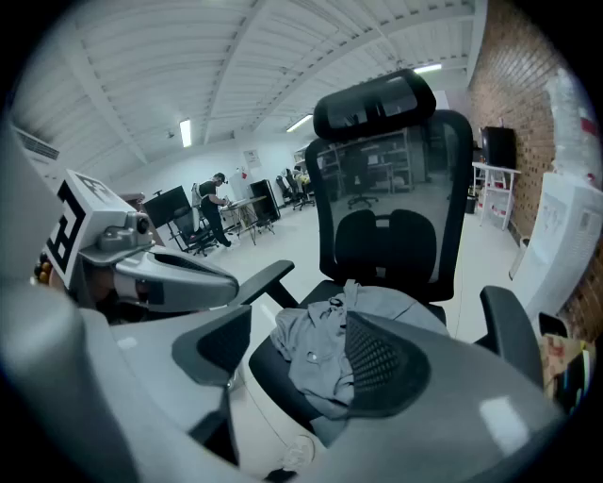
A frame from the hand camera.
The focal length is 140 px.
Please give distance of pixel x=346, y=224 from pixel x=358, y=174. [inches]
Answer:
~6 in
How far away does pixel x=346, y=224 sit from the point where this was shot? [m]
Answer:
It's 0.43 m away.
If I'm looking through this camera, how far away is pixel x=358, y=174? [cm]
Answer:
I'd estimate 35 cm.
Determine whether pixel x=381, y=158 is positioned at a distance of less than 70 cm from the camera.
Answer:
yep
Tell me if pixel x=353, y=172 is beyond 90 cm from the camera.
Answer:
nope
